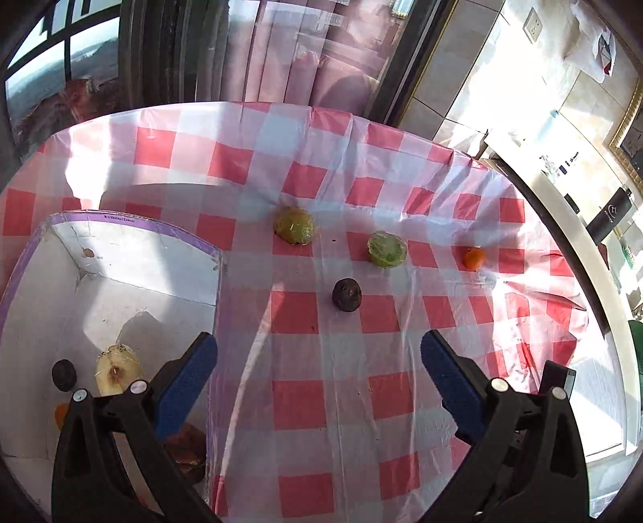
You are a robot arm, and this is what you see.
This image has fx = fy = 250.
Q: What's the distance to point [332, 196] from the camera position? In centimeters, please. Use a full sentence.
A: The distance between the lens and point [332, 196] is 38.3 cm.
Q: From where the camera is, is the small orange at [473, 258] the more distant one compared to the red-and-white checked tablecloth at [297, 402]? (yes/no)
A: yes
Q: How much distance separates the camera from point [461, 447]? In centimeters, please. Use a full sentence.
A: In this image, the depth of point [461, 447] is roughly 23.3 cm.
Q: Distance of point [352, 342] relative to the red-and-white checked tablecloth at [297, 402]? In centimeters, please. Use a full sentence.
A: Measured point to point, the red-and-white checked tablecloth at [297, 402] and point [352, 342] are 9.9 cm apart.
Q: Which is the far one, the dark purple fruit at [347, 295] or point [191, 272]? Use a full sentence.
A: Comparing how far the dark purple fruit at [347, 295] and point [191, 272] are from the camera, the farther is the dark purple fruit at [347, 295].
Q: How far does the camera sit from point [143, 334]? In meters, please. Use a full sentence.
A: The z-distance from the camera to point [143, 334] is 0.224 m.
